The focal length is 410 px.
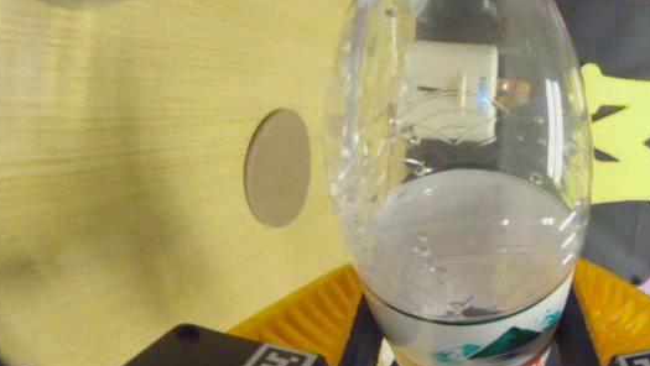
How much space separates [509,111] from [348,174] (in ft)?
0.12

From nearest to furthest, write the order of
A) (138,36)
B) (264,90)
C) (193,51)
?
(138,36)
(193,51)
(264,90)

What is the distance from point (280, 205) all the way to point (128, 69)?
7.74 inches

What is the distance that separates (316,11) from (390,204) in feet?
1.20

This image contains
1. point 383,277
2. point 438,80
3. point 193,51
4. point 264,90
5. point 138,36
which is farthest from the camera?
point 264,90

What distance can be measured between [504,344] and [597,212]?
824mm

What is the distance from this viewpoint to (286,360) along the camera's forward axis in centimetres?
8.5

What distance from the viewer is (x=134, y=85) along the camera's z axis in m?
0.23

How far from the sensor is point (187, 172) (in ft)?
0.91

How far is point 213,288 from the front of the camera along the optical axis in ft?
0.97

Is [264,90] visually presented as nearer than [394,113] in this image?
No

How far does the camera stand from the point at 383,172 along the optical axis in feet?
0.27

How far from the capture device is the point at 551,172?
0.07 metres

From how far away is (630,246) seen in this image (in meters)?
0.73

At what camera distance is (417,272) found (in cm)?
8.7

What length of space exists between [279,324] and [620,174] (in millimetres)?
859

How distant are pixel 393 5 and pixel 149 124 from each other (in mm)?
213

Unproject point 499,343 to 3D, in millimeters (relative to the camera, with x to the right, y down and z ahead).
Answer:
(40, 50, 92)

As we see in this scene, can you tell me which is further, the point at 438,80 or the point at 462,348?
the point at 462,348

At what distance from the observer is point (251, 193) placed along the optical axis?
13.14 inches

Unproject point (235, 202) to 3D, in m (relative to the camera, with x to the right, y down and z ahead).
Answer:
(-0.072, 0.020, 0.322)

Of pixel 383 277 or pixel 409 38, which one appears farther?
pixel 383 277

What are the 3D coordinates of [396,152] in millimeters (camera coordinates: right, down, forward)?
(14, -7, 77)
